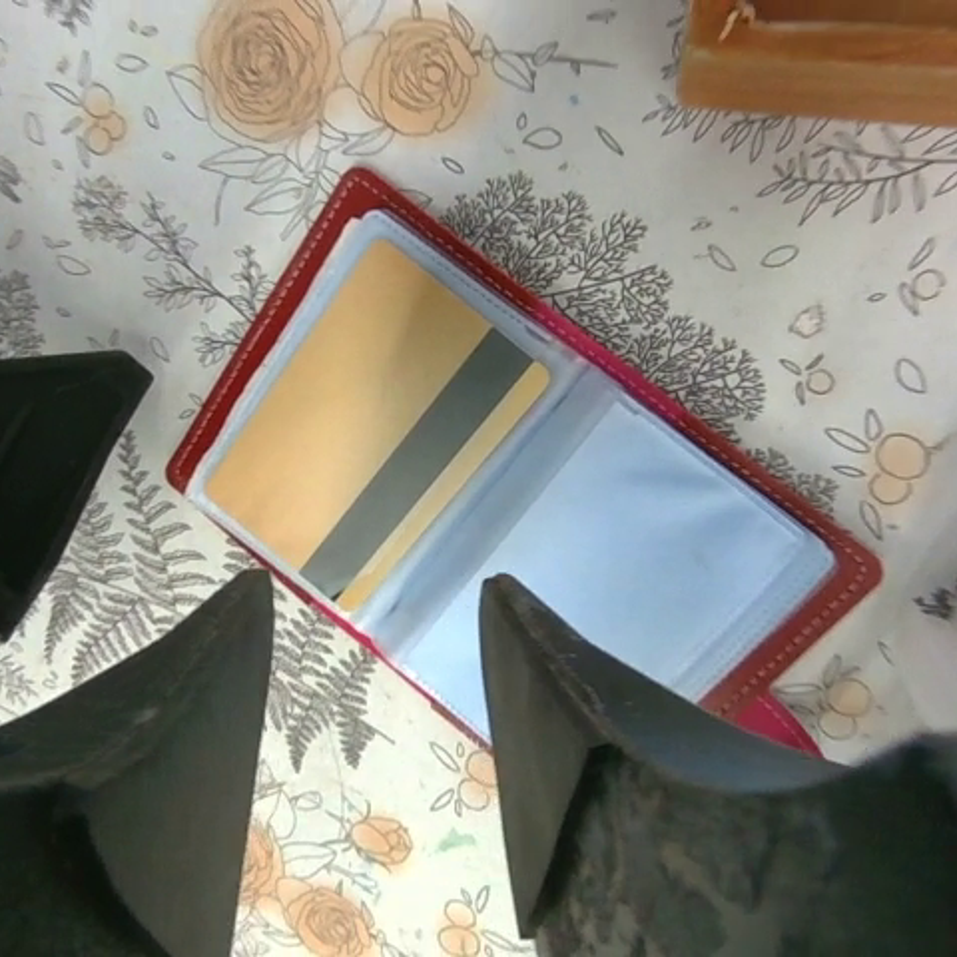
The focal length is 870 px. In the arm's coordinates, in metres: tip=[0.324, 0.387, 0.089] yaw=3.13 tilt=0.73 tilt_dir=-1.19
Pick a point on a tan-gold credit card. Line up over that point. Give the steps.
Tan-gold credit card: at (403, 389)
Where the gripper would land: (471, 502)
Offset right in the image ≈ -0.016 m
Offset up in the image ≈ 0.028 m
Image right, in the arm's axes = (cos(yaw), sin(yaw)) = (cos(3.13), sin(3.13)) = (-1.000, 0.012)
Image up, in the arm's axes = (-sin(yaw), cos(yaw)) = (-0.012, -1.000)
Move = offset right · image right + offset up · image up = -0.016 · (-1.000, 0.012) + 0.028 · (-0.012, -1.000) = (0.016, -0.028) m
Target = tip + move = (0.324, 0.387) + (0.016, -0.028) = (0.340, 0.359) m
Length of the move = √(0.016² + (-0.028)²) = 0.032 m
Lined up already (within 0.02 m)? 0.032 ≥ 0.02, so no
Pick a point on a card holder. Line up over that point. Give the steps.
Card holder: at (431, 447)
Where the gripper would land: (471, 502)
Offset right in the image ≈ -0.010 m
Offset up in the image ≈ 0.014 m
Image right, in the arm's axes = (cos(yaw), sin(yaw)) = (cos(3.13), sin(3.13)) = (-1.000, 0.012)
Image up, in the arm's axes = (-sin(yaw), cos(yaw)) = (-0.012, -1.000)
Move = offset right · image right + offset up · image up = -0.010 · (-1.000, 0.012) + 0.014 · (-0.012, -1.000) = (0.010, -0.014) m
Target = tip + move = (0.324, 0.387) + (0.010, -0.014) = (0.334, 0.373) m
Length of the move = √(0.010² + (-0.014)²) = 0.017 m
Lined up already (within 0.02 m)? 0.017 < 0.02, so yes
